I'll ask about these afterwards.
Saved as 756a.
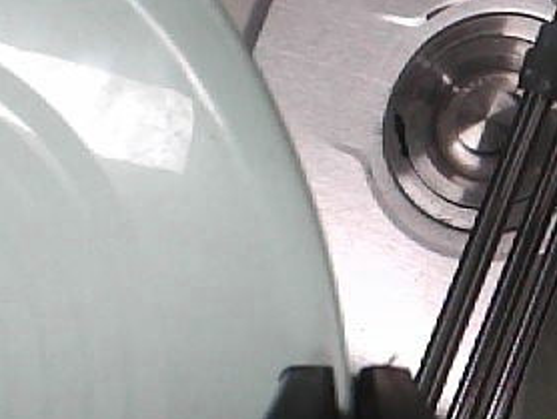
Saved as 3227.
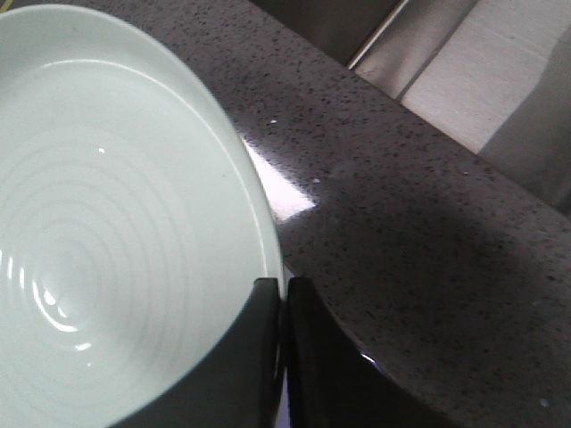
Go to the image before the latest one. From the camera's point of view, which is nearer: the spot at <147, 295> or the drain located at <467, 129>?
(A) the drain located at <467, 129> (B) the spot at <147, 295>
B

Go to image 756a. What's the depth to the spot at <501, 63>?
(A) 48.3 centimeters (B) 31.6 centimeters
A

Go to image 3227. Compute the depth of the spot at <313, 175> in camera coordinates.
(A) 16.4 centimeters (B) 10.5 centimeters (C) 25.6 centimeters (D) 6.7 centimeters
C

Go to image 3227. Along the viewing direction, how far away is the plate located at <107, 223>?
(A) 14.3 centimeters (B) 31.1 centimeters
A

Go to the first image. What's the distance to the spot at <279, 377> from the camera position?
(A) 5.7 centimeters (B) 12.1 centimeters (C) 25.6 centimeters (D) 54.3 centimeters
B

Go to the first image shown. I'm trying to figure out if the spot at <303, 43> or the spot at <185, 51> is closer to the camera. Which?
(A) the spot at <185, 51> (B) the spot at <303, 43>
A

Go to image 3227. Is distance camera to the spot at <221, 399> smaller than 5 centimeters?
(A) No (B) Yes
A

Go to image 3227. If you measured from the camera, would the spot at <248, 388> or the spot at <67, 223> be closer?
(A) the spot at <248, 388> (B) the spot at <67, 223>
A

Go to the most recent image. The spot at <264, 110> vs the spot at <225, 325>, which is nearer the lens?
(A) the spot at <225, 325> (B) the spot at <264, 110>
A

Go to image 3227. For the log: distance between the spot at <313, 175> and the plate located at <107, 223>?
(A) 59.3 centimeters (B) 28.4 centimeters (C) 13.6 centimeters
C

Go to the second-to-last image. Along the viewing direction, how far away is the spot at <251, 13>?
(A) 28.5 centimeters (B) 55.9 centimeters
B

